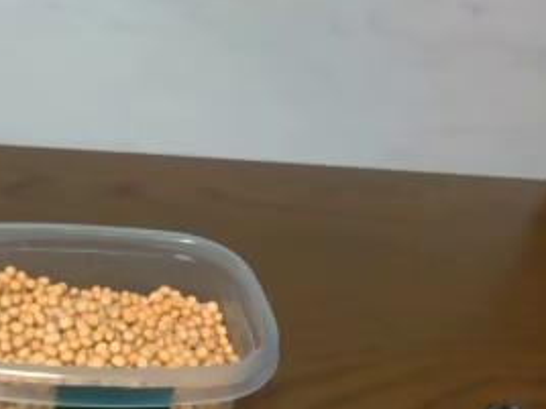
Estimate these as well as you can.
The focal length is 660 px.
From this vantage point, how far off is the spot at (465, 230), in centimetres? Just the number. 62.1
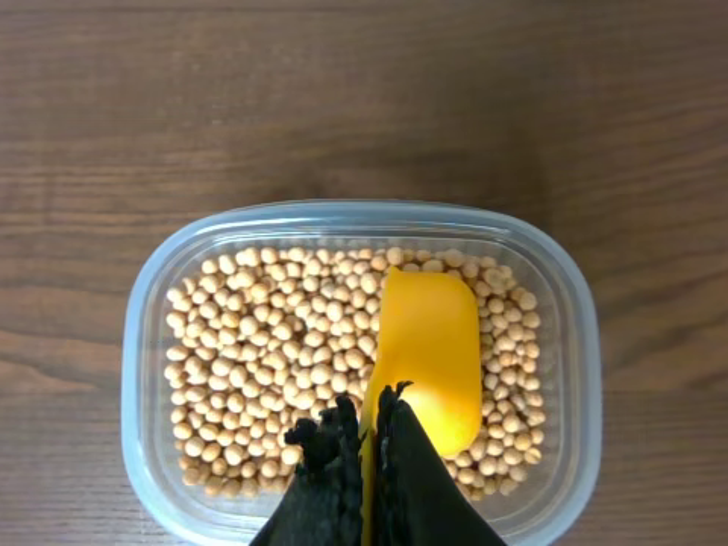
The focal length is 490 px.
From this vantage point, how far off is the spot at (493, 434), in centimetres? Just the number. 18.2
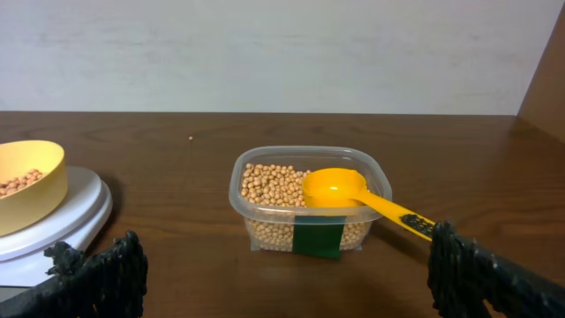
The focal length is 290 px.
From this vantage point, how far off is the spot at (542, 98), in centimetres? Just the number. 57.3
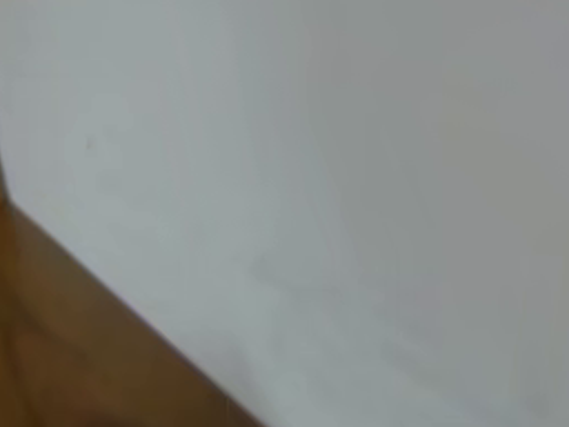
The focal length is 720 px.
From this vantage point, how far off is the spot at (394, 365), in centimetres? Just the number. 40.1
